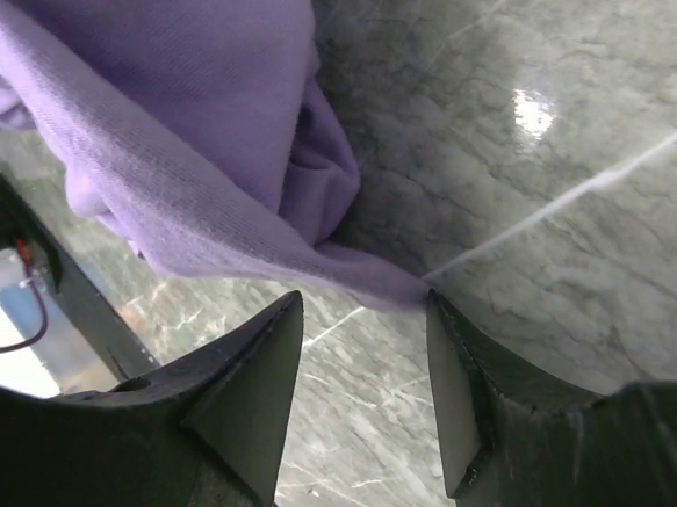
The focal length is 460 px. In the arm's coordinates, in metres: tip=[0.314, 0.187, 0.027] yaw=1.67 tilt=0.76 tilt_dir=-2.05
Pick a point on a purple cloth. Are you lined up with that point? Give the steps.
Purple cloth: at (165, 81)
Spot straight below the gripper: (392, 283)
Gap right in the picture ≈ -0.020 m
Gap up in the picture ≈ 0.071 m
Picture right, in the arm's axes = (cos(yaw), sin(yaw)) = (cos(1.67), sin(1.67)) = (-0.099, 0.995)
Picture up, in the arm's axes = (-sin(yaw), cos(yaw)) = (-0.995, -0.099)
Move = gap right * picture right + gap up * picture up = -0.020 * (-0.099, 0.995) + 0.071 * (-0.995, -0.099) = (-0.069, -0.027) m
Target = tip + move = (0.314, 0.187) + (-0.069, -0.027) = (0.245, 0.160) m
Length of the move = sqrt((-0.069)^2 + (-0.027)^2) = 0.074 m
Lined up (within 0.02 m)? 0.074 >= 0.02, so no
